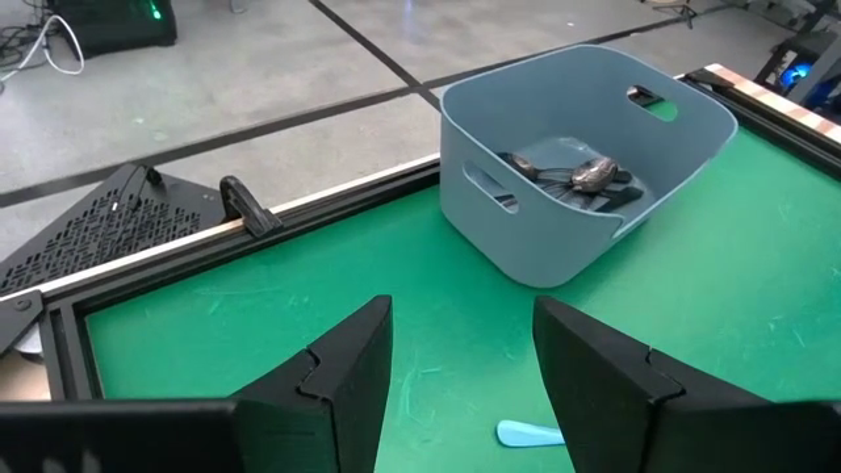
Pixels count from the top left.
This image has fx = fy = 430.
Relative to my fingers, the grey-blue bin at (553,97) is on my right.
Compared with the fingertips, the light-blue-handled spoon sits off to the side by 5.4 cm to the right.
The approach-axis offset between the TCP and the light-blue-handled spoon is 13.3 cm.
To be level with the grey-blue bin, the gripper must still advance 41.2 cm.
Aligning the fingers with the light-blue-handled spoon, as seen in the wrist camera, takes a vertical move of 17.0 cm down.
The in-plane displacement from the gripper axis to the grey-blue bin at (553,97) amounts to 13.5 cm to the right and 4.3 cm up.
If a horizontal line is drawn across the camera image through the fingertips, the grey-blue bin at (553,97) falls above it.
